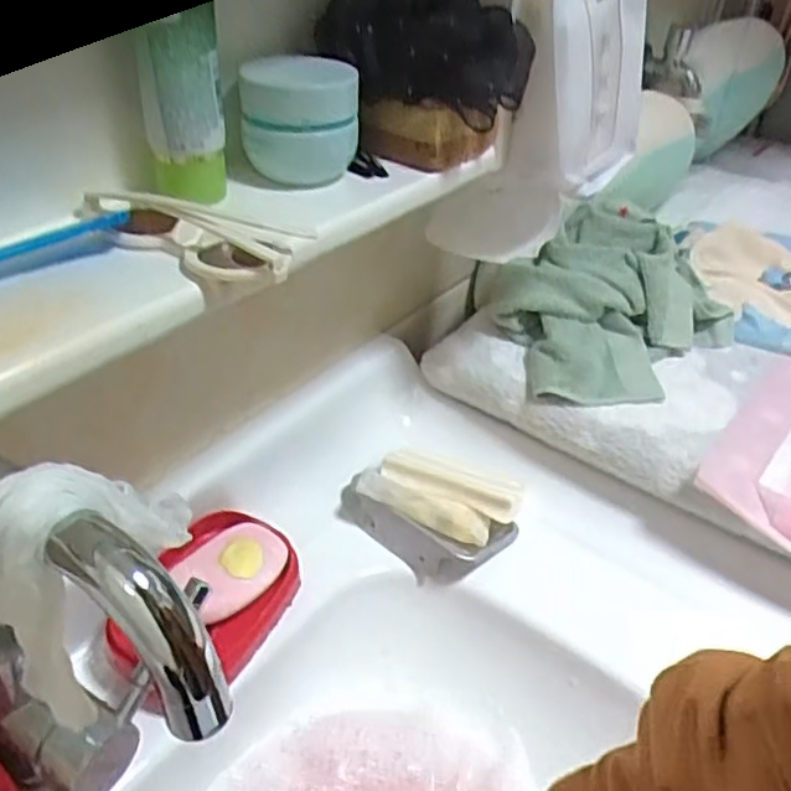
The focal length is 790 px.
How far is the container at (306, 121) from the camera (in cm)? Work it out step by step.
Opposite edges: (298, 55), (298, 187)
Real span ≈ 7.5 cm
Span in the image = 187 − 55 = 132 px
Distance = focal length × real span / span in the image = 790 × 7.5 / 132 = 44.9 cm
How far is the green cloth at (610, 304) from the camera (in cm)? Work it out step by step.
Opposite edges: (526, 395), (689, 264)
Real span ≈ 18.5 cm
Span in the image = √((689 − 526)² + (395 − 264)²) = 209 px
Distance = focal length × real span / span in the image = 790 × 18.5 / 209 = 69.9 cm
